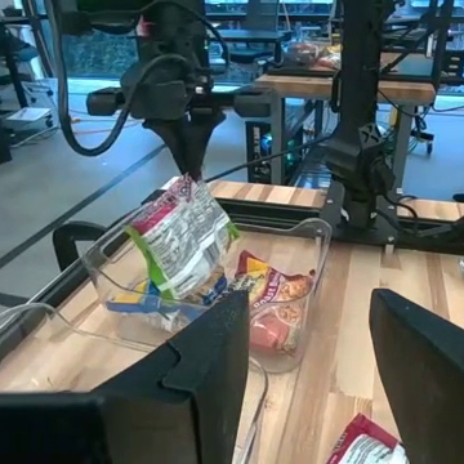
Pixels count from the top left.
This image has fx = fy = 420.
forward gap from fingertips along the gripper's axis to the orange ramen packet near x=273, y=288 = 33.9 centimeters
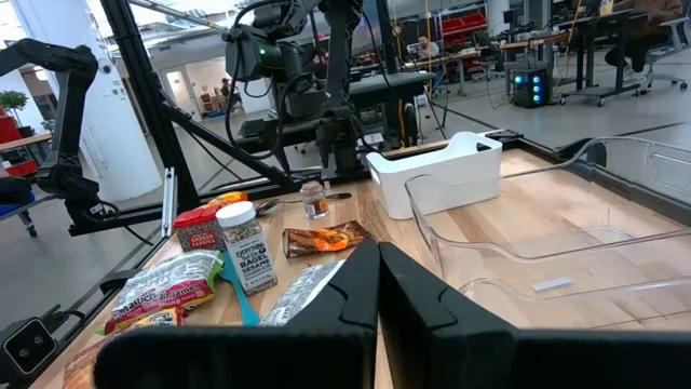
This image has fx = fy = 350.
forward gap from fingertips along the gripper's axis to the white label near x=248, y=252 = 27.6 centimeters
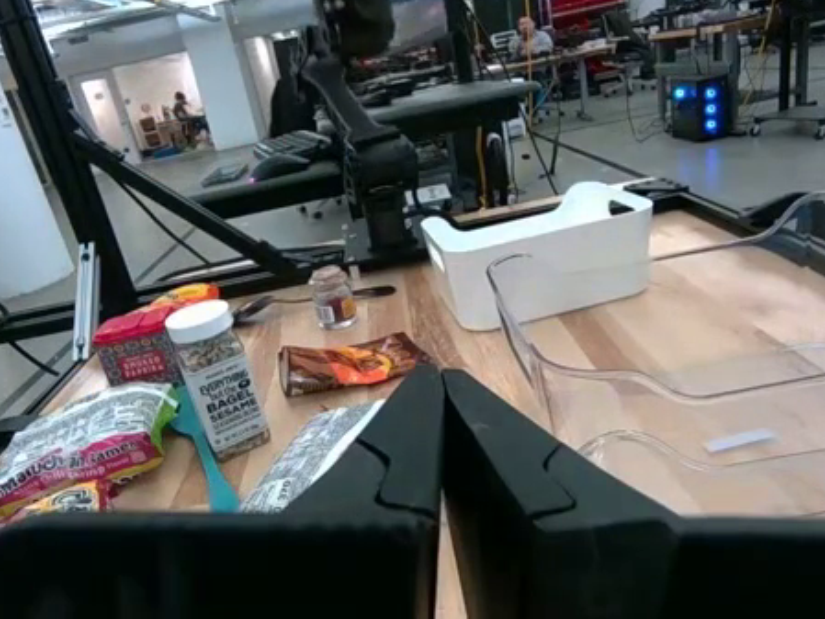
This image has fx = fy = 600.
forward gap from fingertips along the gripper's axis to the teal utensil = 30.3 centimeters
